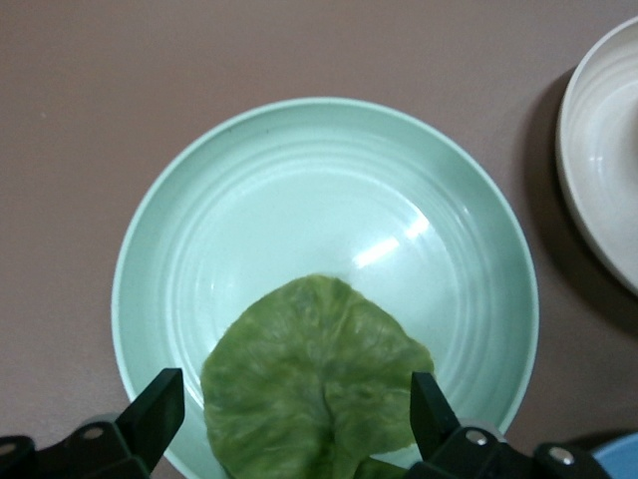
**Question:** Sideways distance, fingertips to the lettuce at x=314, y=383? Give it in mm. Leave out the unit. Use signs: + is left.
**Answer:** -7

**Question:** How far does the TCP still need to travel forward to reach the level of the lettuce at x=314, y=383? Give it in mm. Leave out the unit.
**Answer:** 22

